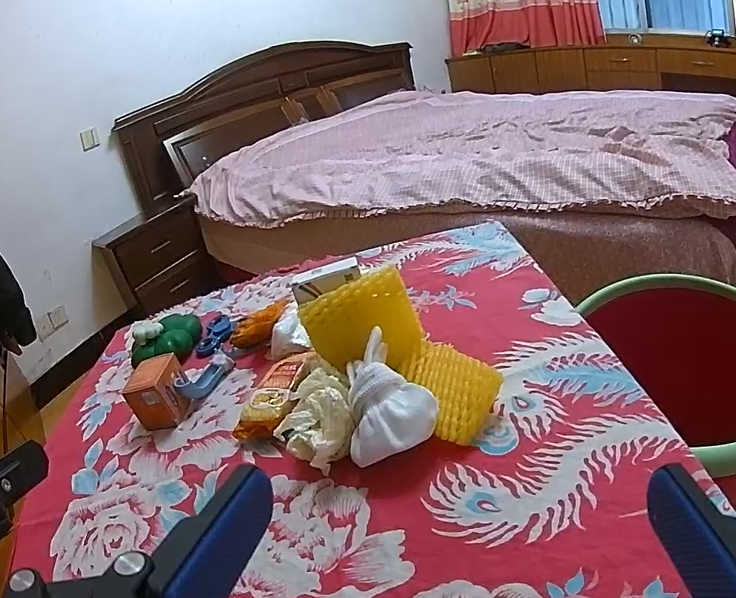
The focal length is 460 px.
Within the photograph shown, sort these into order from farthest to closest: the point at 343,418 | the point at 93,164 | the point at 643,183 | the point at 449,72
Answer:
the point at 449,72 > the point at 93,164 > the point at 643,183 > the point at 343,418

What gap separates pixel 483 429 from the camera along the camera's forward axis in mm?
269

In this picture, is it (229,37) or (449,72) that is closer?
(229,37)

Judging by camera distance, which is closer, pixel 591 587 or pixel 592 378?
pixel 591 587

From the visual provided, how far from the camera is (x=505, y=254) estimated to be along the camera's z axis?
47.5cm

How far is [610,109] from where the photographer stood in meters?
1.45

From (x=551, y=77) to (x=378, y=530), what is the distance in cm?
335.6

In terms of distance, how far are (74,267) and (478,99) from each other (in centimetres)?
222.8

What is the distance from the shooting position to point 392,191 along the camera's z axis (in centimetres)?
113.1

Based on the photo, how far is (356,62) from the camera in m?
2.70

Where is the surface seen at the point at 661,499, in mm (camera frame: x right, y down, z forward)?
(67, 47, 83)

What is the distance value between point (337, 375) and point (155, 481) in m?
0.17

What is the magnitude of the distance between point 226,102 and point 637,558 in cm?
248.9

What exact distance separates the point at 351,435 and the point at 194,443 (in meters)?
0.15

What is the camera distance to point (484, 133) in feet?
4.80

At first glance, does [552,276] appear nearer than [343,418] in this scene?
No

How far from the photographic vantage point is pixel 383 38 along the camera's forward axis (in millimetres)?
2854

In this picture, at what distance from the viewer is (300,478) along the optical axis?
27.7 cm

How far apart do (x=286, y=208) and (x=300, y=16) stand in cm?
174.4

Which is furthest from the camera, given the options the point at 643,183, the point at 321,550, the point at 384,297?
the point at 643,183

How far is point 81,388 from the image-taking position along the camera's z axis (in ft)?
1.63

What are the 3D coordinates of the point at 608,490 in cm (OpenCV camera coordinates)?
(12.3, 10.0, 19.8)

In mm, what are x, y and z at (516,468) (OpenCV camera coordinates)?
(82, 96, 234)
